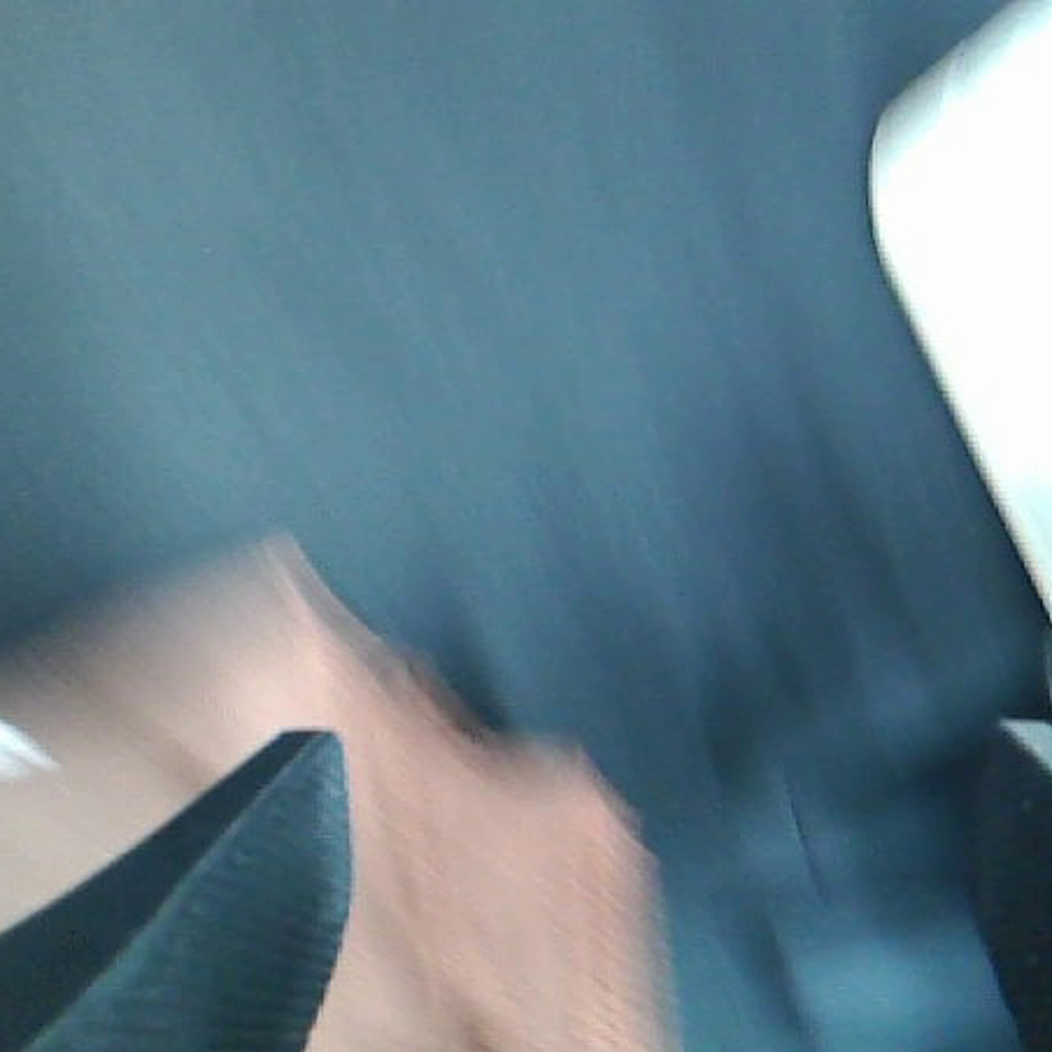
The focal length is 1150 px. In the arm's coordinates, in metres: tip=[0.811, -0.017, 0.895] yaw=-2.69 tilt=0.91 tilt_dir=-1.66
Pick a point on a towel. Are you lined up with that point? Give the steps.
Towel: at (492, 873)
Spot straight below the gripper: (218, 888)
Error right in the image ~ 0.063 m
Error up in the image ~ 0.005 m
Image right, in the arm's axes = (cos(yaw), sin(yaw)) = (cos(-2.69), sin(-2.69)) = (-0.900, -0.436)
Image up, in the arm's axes = (-sin(yaw), cos(yaw)) = (0.436, -0.900)
Move = error right * image right + error up * image up = 0.063 * (-0.900, -0.436) + 0.005 * (0.436, -0.900) = (-0.055, -0.032) m
Target = tip + move = (0.811, -0.017) + (-0.055, -0.032) = (0.756, -0.049) m
Length of the move = sqrt((-0.055)**2 + (-0.032)**2) = 0.064 m
Lined up (within 0.02 m)? 0.064 >= 0.02, so no
